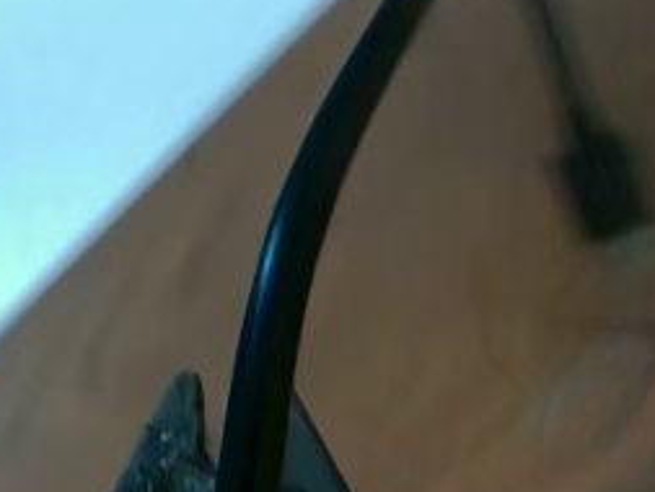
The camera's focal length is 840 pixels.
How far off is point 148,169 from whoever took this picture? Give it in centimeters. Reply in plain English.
Point 148,169 appears at a camera distance of 62.4 centimeters.
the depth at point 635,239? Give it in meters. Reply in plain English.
The camera is separated from point 635,239 by 0.413 meters.
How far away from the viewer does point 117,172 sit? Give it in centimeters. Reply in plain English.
Measured from the camera, point 117,172 is 61.2 centimeters away.
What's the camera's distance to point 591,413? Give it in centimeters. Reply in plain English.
The distance from the camera to point 591,413 is 39.9 centimeters.
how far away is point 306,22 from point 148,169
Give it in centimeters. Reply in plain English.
The segment joining point 148,169 and point 306,22 has a length of 16.2 centimeters.
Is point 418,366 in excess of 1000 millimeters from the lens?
No
